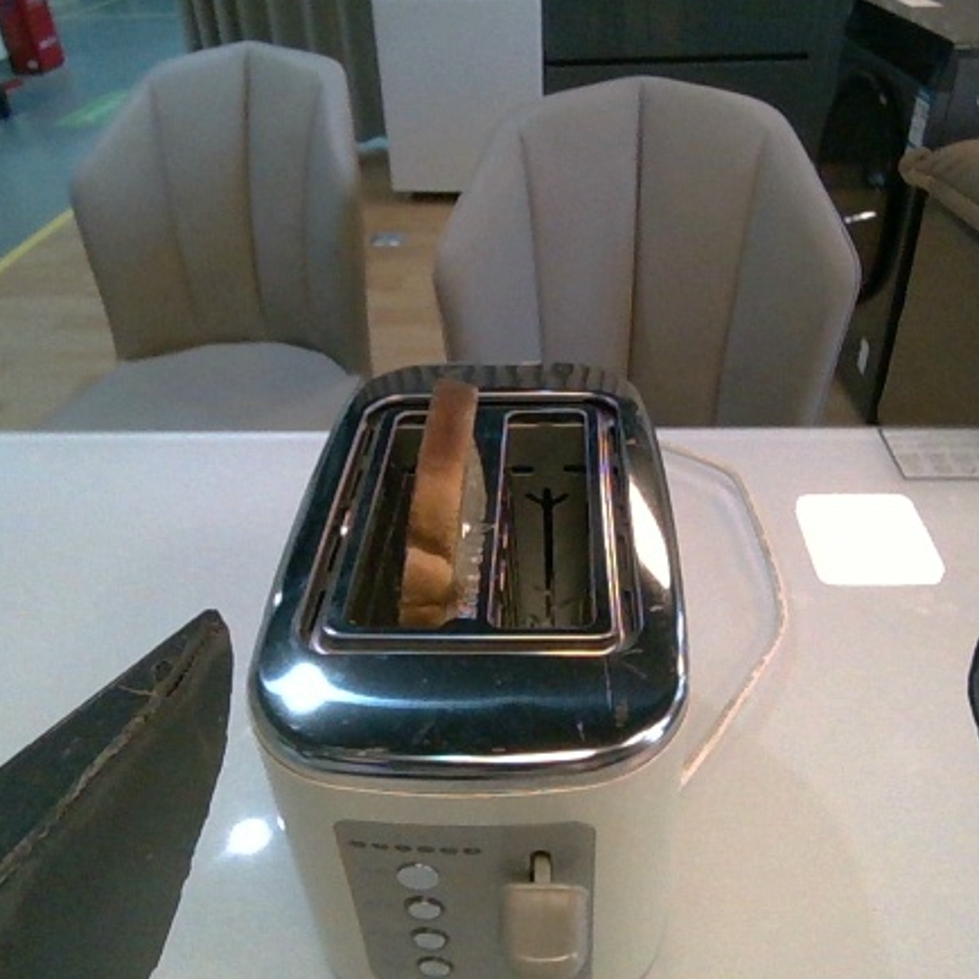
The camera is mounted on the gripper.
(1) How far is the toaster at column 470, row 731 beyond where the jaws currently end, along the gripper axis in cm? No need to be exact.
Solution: 12
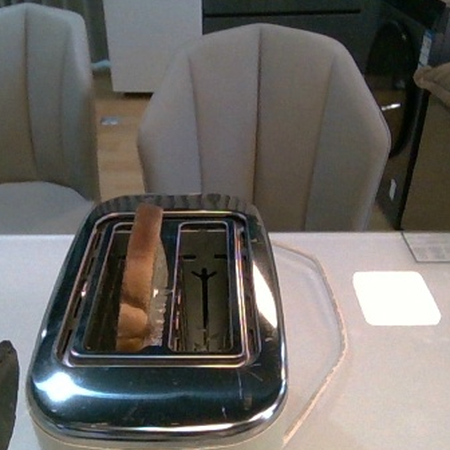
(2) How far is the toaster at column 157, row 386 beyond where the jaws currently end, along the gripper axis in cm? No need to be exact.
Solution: 14
